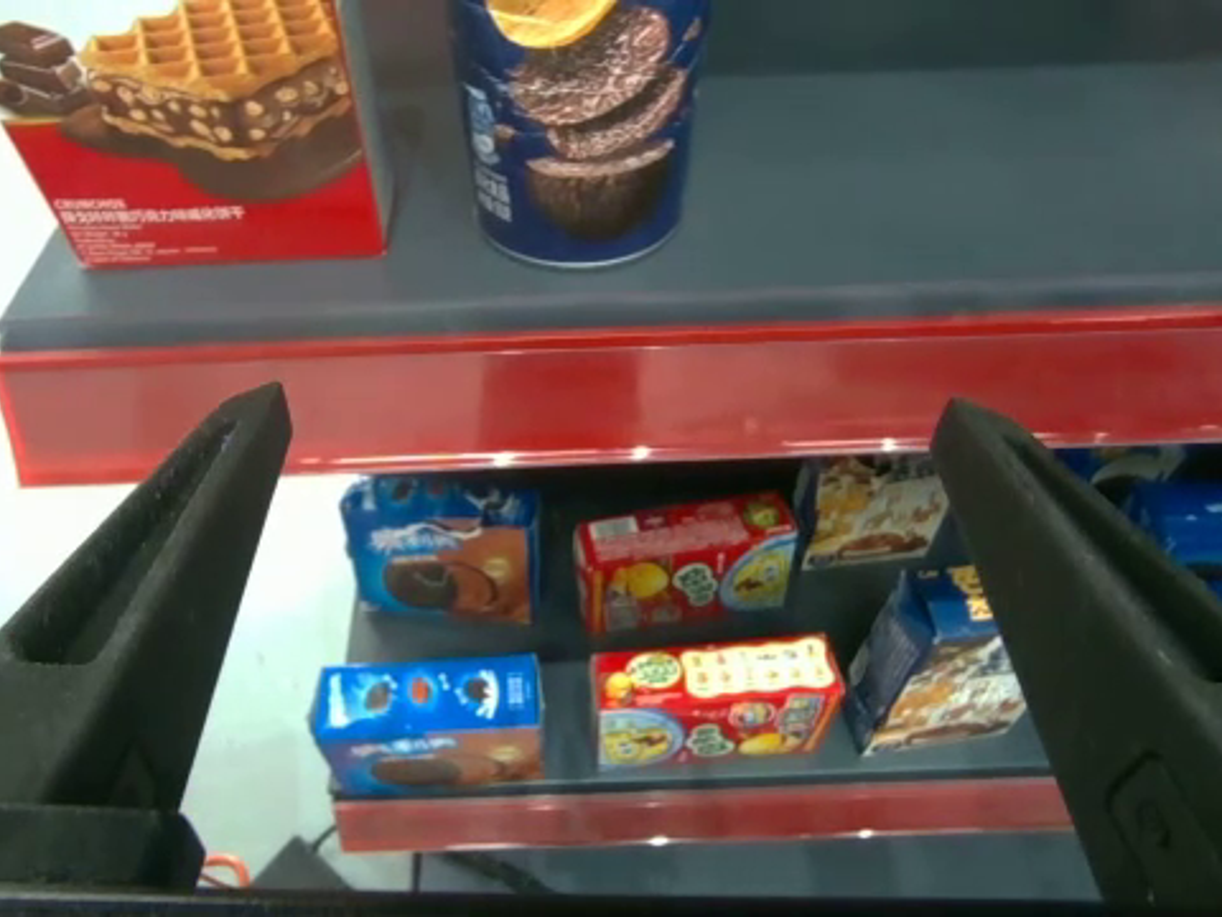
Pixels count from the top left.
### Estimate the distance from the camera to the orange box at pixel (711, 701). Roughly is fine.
Estimated at 46 cm.

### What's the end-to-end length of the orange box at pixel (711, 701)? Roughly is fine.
I'd put the orange box at pixel (711, 701) at 14 cm.

